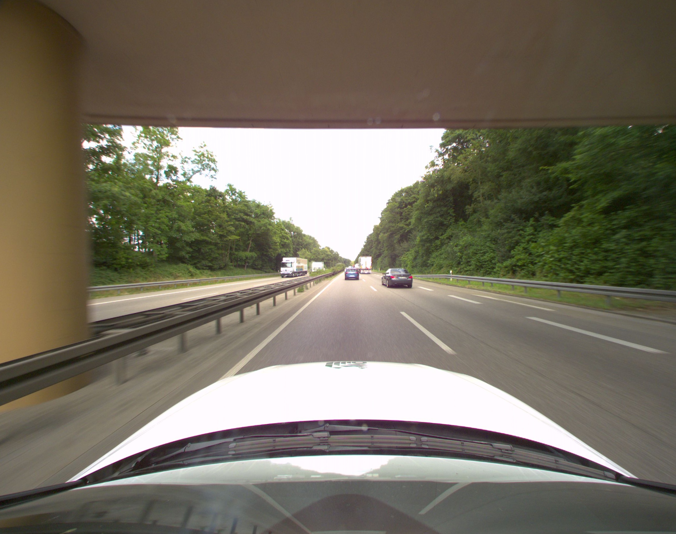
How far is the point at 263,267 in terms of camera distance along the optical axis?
60189mm

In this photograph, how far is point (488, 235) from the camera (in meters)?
21.6

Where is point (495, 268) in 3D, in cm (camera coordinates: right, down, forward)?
(1189, 25, 1973)

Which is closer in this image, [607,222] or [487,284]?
[607,222]

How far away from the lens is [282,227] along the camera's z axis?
6664cm

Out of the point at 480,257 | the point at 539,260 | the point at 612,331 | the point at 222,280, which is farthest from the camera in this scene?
the point at 222,280

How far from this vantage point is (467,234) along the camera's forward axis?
26484 mm

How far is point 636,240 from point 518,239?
758 cm

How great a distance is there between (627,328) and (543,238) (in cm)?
1184

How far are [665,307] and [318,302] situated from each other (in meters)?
11.4

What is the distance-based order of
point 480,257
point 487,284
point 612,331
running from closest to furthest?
point 612,331, point 487,284, point 480,257

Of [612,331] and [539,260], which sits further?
[539,260]

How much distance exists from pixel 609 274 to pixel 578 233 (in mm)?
2223

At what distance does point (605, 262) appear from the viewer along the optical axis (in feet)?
37.0

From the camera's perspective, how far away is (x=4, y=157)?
2.87 meters

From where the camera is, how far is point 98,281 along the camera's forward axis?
2026cm

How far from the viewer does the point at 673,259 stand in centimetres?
898

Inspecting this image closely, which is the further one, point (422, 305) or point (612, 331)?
point (422, 305)

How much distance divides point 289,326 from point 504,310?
23.9 feet

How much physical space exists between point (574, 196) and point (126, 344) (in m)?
22.5

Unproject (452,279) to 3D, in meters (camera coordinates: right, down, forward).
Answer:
(9.88, 1.24, 22.73)

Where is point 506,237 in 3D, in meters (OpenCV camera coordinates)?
(12.14, -2.08, 18.75)

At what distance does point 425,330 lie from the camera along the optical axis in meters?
5.97
